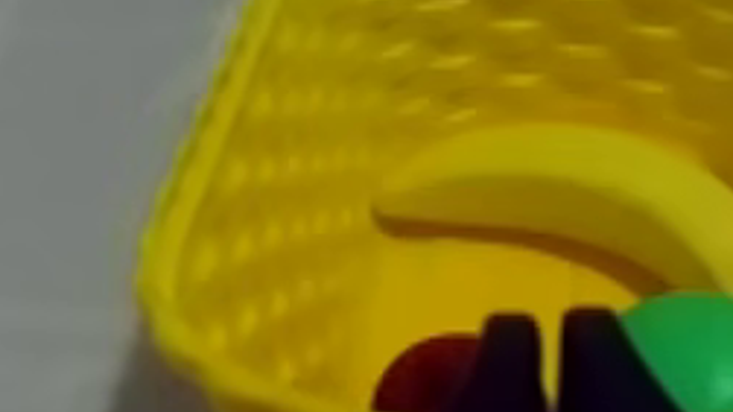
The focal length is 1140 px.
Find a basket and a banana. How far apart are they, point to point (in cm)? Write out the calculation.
Basket: at (661, 4), depth ~ 39.5 cm
Banana: at (573, 182), depth ~ 38.6 cm
Offset in the image plane ~ 6.9 cm
Depth offset = 39.5 - 38.6 = 0.9 cm
Total distance = sqrt(offset in the image plane**2 + depth offset**2) = sqrt(6.9**2 + 0.9**2) = 7.0 cm
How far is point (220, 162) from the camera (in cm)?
29.3
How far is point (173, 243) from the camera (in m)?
0.260
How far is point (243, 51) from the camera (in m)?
0.325
